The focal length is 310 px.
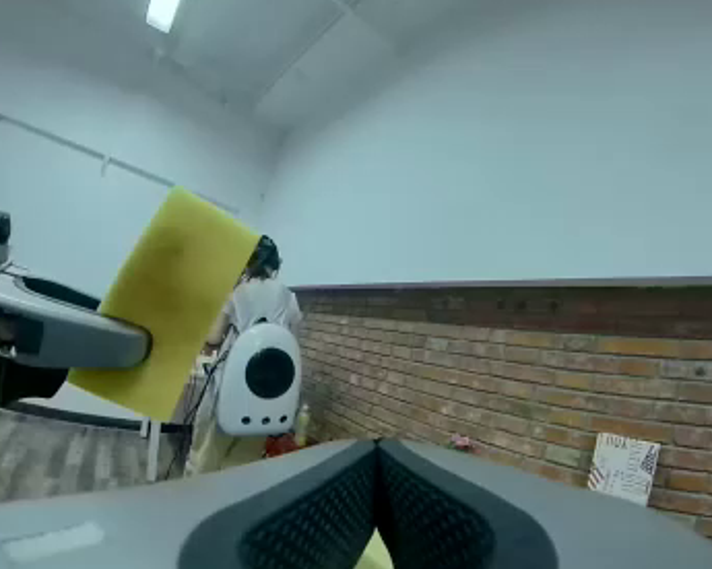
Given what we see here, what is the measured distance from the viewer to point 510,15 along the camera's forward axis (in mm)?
1182

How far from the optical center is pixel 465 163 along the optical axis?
3.924 ft

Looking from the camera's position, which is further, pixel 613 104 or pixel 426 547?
pixel 613 104

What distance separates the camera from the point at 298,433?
161.7 cm

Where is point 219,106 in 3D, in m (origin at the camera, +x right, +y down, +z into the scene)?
(-1.369, -1.765, 2.769)

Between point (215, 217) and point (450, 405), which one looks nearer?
point (215, 217)

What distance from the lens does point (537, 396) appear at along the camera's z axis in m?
0.874

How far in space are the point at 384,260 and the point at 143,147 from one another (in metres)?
2.451

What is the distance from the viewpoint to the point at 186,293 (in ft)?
0.607

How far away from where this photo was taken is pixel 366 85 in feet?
6.856

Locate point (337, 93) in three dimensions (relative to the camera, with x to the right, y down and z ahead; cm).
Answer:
(-17.9, -162.9, 244.3)

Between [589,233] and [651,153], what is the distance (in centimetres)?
32.2

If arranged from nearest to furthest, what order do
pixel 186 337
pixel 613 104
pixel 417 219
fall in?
pixel 186 337 < pixel 613 104 < pixel 417 219

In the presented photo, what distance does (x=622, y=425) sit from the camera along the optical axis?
0.657m

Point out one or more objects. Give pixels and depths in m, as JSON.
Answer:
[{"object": "sponge", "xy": [172, 302], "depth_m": 0.180}]

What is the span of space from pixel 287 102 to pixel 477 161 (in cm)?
229.2

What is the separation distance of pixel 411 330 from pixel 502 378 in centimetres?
47.4

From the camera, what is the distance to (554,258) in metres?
0.830
